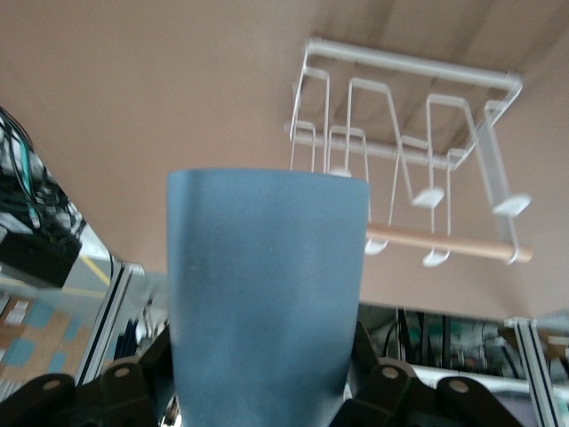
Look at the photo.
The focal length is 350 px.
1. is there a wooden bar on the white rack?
yes, there is
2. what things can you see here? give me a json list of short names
["cup", "wire rack", "table", "gripper", "cables"]
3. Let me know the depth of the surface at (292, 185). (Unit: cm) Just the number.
9.3
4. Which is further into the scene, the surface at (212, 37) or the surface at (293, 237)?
surface at (212, 37)
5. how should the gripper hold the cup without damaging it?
grip it gently on opposite sides so the walls don't get squeezed out of shape.
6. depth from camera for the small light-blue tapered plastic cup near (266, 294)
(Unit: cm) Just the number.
9.8
